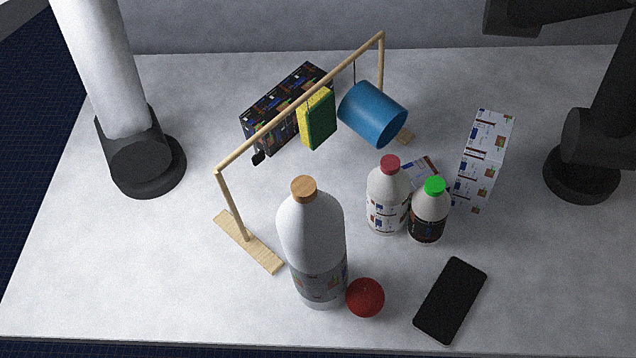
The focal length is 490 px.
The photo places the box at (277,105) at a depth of 95 cm.
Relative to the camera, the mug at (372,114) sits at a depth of 82 cm.
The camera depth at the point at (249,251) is 85 cm.
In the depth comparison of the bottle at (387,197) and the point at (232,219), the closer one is the bottle at (387,197).
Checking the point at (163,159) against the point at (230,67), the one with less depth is the point at (163,159).
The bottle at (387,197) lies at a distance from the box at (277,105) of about 32 cm.
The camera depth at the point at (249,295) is 82 cm.
